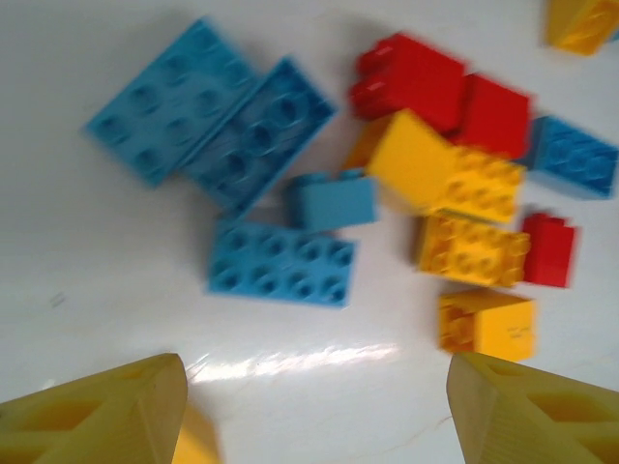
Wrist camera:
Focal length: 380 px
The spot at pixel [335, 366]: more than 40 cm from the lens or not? No.
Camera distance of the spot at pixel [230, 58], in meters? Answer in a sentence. Looking through the camera, the spot at pixel [230, 58] is about 0.15 m away.
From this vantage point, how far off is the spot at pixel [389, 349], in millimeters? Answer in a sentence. From where the picture was taken, the spot at pixel [389, 349] is about 208 mm away.
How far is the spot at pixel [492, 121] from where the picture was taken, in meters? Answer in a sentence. The distance from the camera to the spot at pixel [492, 121] is 0.18 m.
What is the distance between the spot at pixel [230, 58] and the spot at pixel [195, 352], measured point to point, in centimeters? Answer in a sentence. The Euclidean distance from the spot at pixel [230, 58] to the spot at pixel [195, 352] measures 13 cm.
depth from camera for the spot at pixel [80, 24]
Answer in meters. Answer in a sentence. From the lens, the spot at pixel [80, 24] is about 0.15 m away.
